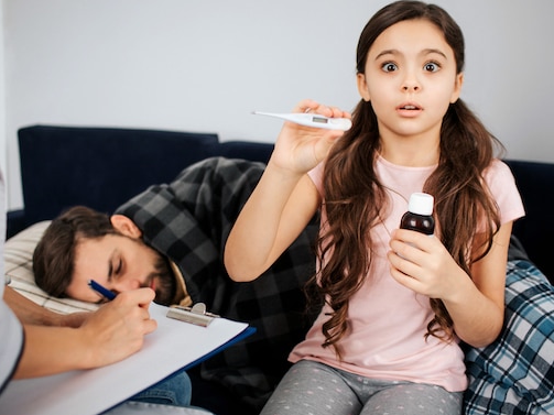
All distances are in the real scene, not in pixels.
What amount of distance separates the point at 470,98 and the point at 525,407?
77 cm

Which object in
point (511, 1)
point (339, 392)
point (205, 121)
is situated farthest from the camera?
point (205, 121)

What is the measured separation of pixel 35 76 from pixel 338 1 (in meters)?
1.17

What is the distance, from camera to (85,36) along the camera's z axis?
2.00 metres

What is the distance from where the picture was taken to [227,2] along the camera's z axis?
1737mm

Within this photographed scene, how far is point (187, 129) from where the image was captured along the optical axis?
1.90 m

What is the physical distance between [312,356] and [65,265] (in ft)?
2.06

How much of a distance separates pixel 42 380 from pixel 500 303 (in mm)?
732

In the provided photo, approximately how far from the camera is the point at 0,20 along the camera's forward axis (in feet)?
6.92

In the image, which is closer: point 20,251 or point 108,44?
point 20,251

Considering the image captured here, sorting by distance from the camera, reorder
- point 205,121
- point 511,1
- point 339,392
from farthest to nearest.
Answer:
point 205,121 > point 511,1 > point 339,392

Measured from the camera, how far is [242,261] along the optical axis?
1.03 metres

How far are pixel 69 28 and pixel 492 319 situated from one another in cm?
167

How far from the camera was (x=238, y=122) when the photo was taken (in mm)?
1814

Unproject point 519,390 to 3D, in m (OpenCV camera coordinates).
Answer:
(0.41, 0.31, 1.02)

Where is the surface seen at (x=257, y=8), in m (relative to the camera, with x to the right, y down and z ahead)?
(-0.06, -0.57, 1.69)

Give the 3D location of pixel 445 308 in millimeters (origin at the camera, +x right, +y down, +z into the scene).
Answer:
(290, 174, 1031)

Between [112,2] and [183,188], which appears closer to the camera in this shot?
[183,188]

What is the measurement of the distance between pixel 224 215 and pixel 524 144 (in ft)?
2.52

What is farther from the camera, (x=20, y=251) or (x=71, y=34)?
(x=71, y=34)

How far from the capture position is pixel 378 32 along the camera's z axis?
1.00 metres

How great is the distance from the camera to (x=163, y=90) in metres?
1.92

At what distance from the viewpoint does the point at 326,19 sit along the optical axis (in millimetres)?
1571
